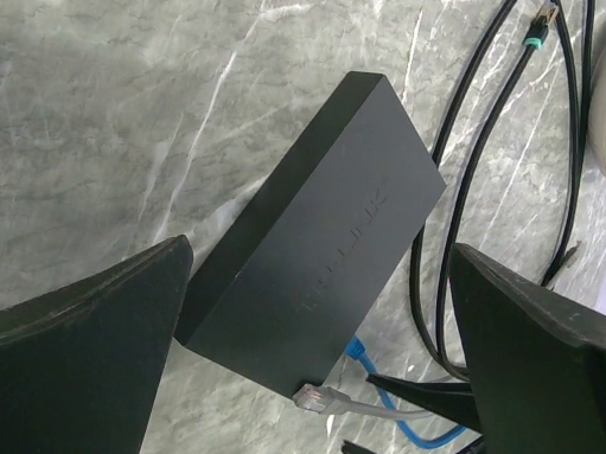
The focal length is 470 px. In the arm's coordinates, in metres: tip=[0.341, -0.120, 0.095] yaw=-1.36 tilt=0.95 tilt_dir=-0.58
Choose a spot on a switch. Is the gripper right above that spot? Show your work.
Switch: pixel (324, 228)
Where the gripper would land: (192, 197)
Error right in the picture ≈ 0.056 m
Error up in the picture ≈ -0.021 m
Picture right, in the arm's axes = (cos(yaw), sin(yaw)) = (cos(-1.36), sin(-1.36)) = (0.209, -0.978)
Picture up, in the arm's axes = (-sin(yaw), cos(yaw)) = (0.978, 0.209)
Move = error right × picture right + error up × picture up = 0.056 × (0.209, -0.978) + (-0.021) × (0.978, 0.209) = (-0.009, -0.059) m
New position = tip + move = (0.341, -0.120) + (-0.009, -0.059) = (0.332, -0.179) m
Distance to move = √((-0.009)² + (-0.059)²) = 0.060 m
Lined up (within 0.02 m)? 0.060 ≥ 0.02, so no
